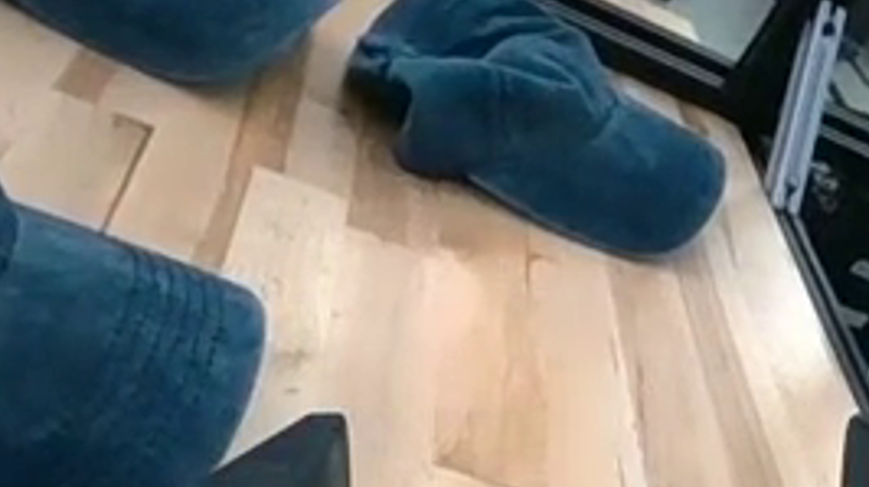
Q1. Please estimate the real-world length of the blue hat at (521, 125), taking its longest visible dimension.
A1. ~21.1 cm

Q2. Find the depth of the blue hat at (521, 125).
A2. ~52.1 cm

